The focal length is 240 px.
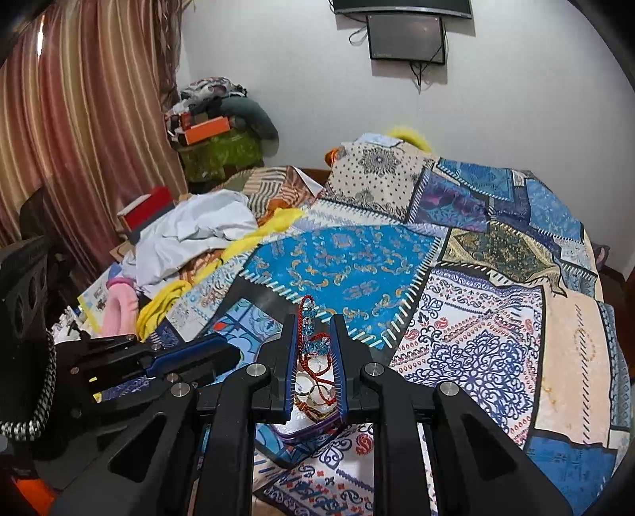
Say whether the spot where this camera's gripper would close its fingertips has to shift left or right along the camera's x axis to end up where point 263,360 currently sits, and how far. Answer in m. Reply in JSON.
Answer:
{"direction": "left", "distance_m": 0.019}

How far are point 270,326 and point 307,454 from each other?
14.7cm

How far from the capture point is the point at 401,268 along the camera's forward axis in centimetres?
30.9

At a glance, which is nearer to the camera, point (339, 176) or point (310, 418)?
point (310, 418)

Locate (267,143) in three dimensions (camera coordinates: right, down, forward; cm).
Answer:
(-31.0, -87.9, 164.4)

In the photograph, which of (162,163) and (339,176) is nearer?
(339,176)

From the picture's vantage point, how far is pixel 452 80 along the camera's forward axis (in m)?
0.84

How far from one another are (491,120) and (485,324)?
1.31 metres

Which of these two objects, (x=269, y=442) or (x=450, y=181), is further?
(x=450, y=181)

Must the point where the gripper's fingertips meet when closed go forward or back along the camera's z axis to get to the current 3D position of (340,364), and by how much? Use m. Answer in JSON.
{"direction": "back", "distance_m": 0.044}

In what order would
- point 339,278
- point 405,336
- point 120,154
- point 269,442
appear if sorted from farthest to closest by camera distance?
point 120,154 → point 339,278 → point 405,336 → point 269,442

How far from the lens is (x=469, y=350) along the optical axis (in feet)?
0.61

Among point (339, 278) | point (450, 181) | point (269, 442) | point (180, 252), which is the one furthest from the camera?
point (180, 252)

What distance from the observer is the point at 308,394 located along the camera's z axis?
185 mm

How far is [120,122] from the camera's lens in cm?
109.0

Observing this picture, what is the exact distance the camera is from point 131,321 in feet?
1.55

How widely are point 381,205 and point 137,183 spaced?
1.66 meters

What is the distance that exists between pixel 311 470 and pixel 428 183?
60.2 centimetres

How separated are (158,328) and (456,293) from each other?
45.6cm

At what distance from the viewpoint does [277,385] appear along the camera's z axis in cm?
7.4

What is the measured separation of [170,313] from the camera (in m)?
0.36

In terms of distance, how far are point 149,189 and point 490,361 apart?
1.91 m

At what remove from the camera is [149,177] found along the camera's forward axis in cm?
137.8

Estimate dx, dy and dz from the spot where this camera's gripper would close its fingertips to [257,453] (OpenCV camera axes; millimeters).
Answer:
(-45, 124, 29)

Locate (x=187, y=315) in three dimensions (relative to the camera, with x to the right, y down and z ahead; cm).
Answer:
(-18.5, 8.0, 33.4)

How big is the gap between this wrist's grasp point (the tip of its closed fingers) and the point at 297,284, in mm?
166

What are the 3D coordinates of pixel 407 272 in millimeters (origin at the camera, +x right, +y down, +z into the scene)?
(128, 13, 302)
